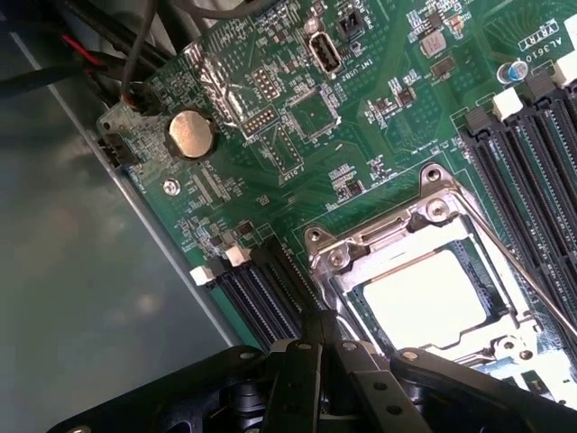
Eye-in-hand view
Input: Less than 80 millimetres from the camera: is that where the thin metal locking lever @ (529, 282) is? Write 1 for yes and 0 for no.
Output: 0
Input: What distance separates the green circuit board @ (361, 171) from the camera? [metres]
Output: ~0.148 metres
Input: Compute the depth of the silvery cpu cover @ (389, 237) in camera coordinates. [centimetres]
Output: ~14.8 centimetres
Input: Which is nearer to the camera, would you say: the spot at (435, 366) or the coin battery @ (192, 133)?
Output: The spot at (435, 366)
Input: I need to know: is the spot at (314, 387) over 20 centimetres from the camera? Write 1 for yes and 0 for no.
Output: 0
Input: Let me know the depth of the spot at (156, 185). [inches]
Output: ~6.6 inches
